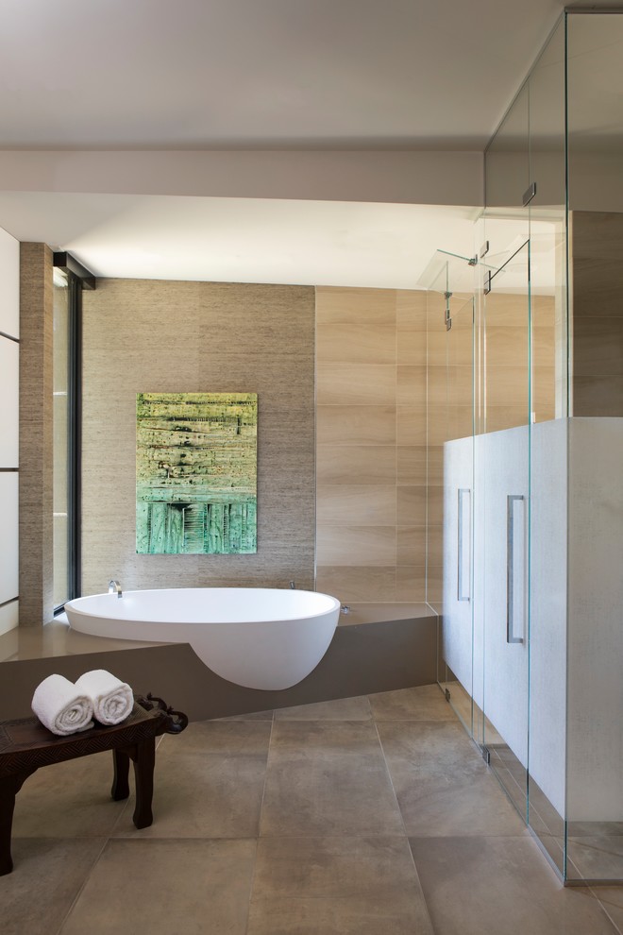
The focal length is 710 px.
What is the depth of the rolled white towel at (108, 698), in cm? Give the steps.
Opposite edges: (91, 670), (121, 723)
Real size ≈ 21.2 cm
Size in pixels = sqrt((121 - 91)^2 + (723 - 670)^2) = 61 px
Depth = focal length * real size / size in pixels = 710 * 21.2 / 61 = 246.8 cm
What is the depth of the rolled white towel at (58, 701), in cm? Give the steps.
Opposite edges: (42, 681), (89, 728)
Real size ≈ 22.4 cm
Size in pixels = sqrt((89 - 42)^2 + (728 - 681)^2) = 66 px
Depth = focal length * real size / size in pixels = 710 * 22.4 / 66 = 241.0 cm
